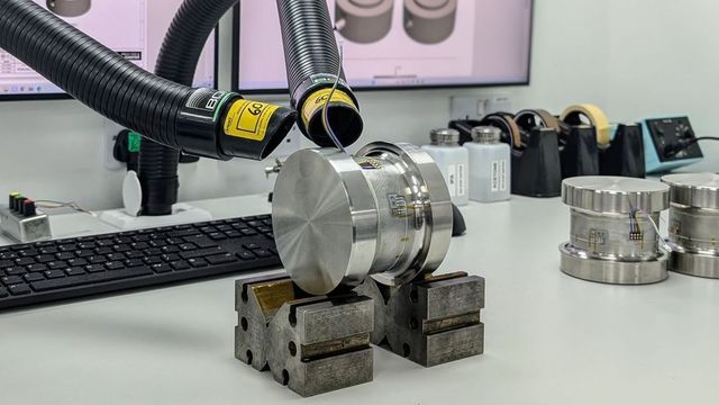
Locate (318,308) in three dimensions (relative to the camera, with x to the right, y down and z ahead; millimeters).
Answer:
(-35, 92, 783)

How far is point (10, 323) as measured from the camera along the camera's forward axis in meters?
0.95

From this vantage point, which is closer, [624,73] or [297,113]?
[297,113]

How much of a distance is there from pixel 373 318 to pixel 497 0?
1.28 m

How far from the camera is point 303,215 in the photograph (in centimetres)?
83

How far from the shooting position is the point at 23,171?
56.4 inches

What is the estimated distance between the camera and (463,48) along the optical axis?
1.91 metres

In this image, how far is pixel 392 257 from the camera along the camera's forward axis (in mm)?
831

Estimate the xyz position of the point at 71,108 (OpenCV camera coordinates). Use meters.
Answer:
(-0.47, -0.15, 1.46)

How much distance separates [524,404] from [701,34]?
1.50 m

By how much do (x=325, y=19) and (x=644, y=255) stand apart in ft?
1.63

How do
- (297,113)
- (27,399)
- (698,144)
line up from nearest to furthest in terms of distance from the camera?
(27,399)
(297,113)
(698,144)

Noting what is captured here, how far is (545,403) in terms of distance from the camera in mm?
765

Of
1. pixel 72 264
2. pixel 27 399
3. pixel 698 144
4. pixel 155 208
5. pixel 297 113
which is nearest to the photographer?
pixel 27 399

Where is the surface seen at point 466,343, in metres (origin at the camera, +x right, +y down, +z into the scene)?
(0.10, 0.14, 0.88)

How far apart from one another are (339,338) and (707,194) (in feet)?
1.96

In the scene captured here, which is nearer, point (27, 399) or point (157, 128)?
point (27, 399)

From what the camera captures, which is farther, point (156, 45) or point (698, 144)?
point (698, 144)

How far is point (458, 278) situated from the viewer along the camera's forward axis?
0.89m

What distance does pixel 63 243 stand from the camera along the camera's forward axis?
1.15 metres

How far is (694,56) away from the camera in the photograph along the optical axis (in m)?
2.04

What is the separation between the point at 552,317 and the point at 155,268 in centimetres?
47

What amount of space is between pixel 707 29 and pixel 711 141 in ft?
0.81
